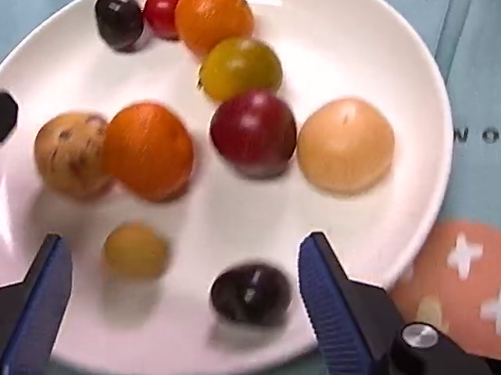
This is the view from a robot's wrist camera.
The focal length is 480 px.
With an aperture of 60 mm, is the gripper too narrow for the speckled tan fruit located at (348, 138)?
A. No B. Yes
A
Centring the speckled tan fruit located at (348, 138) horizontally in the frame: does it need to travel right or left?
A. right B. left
B
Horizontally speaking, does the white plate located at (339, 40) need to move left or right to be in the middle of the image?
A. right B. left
B
